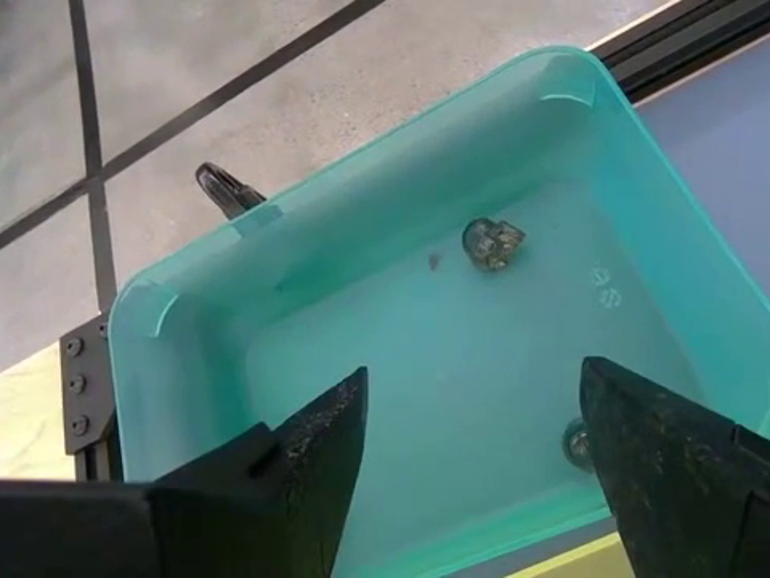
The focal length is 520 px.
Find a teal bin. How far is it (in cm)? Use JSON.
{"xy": [700, 289], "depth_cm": 14.9}
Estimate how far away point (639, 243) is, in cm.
18.0
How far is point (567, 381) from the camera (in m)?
0.184
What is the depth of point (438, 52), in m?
1.226
